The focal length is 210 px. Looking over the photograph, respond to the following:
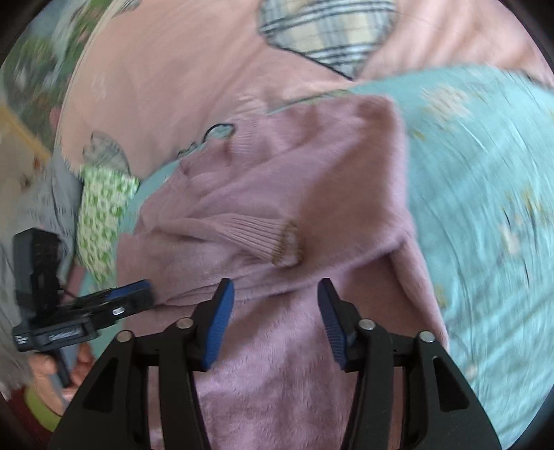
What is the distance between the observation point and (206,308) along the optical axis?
0.088 meters

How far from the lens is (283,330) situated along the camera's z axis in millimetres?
177

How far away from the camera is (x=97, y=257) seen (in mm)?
464

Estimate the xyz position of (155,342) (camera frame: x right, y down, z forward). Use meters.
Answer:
(-0.047, 0.045, 0.067)

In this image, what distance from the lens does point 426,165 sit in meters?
0.157

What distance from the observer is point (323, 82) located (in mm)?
253

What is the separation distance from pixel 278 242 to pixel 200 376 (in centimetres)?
16.4

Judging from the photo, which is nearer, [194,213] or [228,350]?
[228,350]

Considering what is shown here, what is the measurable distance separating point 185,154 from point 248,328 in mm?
358

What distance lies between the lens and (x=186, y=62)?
0.223m

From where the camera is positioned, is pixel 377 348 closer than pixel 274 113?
Yes

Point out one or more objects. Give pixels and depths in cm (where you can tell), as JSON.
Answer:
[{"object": "green-and-white checked cloth", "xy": [100, 211], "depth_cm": 46.3}, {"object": "grey printed garment", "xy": [52, 204]}, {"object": "ribbed sleeve cuff", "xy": [273, 242]}]

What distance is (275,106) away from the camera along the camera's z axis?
296mm

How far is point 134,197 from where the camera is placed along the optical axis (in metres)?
0.480

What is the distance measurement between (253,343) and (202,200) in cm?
18.3

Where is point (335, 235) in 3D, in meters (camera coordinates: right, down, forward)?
(0.049, 0.005, 0.169)

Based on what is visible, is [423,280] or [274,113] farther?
[274,113]

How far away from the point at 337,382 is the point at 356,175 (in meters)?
0.180
